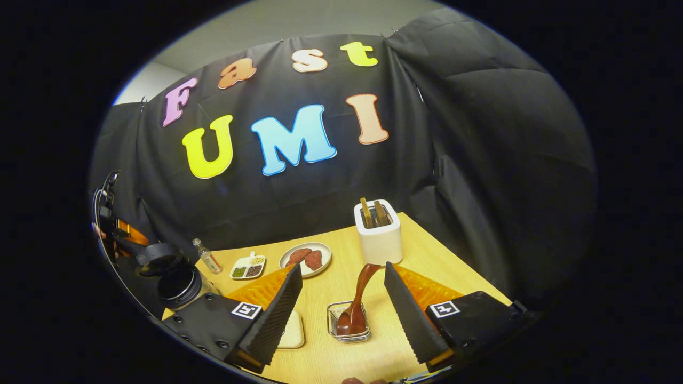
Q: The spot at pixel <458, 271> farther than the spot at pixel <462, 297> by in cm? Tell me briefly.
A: Roughly 29.1 centimetres.
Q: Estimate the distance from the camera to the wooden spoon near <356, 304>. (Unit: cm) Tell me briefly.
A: It's 25.5 centimetres away.
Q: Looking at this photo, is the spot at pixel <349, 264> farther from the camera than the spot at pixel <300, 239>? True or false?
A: False.
